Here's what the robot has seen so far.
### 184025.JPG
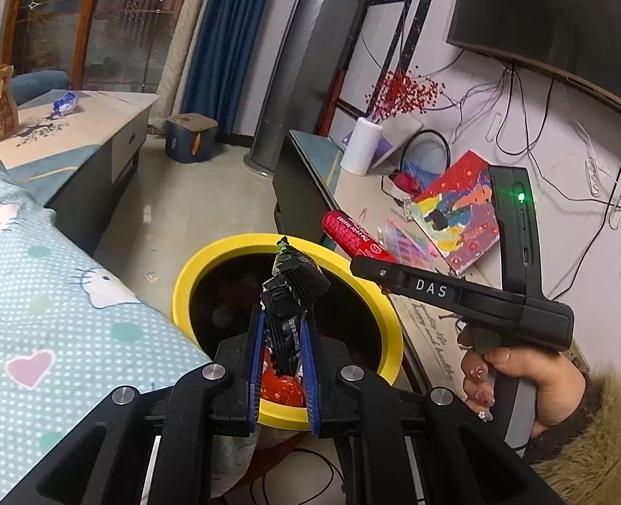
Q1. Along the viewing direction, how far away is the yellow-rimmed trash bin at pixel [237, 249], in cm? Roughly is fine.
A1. 37 cm from the camera.

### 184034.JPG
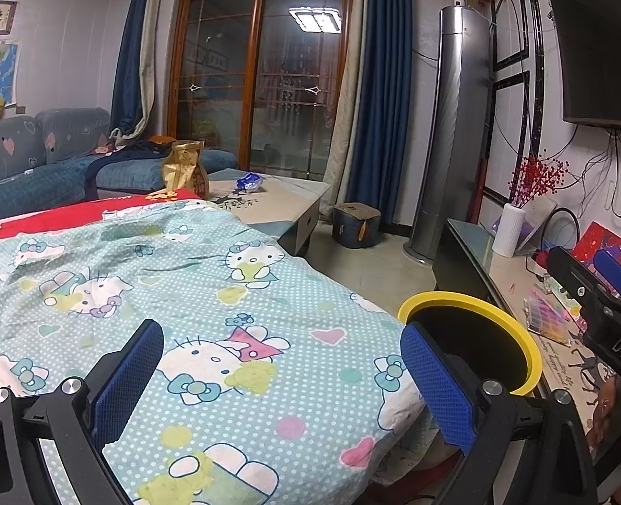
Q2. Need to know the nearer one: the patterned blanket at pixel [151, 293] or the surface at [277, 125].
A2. The patterned blanket at pixel [151, 293] sits closer.

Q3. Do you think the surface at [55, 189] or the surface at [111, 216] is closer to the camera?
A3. The closer one is the surface at [111, 216].

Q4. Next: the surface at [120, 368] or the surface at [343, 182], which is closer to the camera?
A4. The surface at [120, 368] sits closer.

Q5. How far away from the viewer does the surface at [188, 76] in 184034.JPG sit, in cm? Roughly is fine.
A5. Around 227 cm.

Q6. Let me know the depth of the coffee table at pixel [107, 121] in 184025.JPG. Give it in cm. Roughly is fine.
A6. 79 cm or so.

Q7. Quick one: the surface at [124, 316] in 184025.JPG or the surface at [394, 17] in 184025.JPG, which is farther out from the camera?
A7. The surface at [394, 17] in 184025.JPG, it's more distant.

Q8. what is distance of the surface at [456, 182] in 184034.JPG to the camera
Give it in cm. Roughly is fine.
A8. About 169 cm.

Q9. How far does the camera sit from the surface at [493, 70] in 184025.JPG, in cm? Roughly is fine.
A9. The surface at [493, 70] in 184025.JPG sits about 66 cm away.

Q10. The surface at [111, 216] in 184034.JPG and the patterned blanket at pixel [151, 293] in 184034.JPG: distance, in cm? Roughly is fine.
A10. It's about 31 cm.

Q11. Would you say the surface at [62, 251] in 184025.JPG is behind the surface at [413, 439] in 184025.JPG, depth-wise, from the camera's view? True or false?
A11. True.

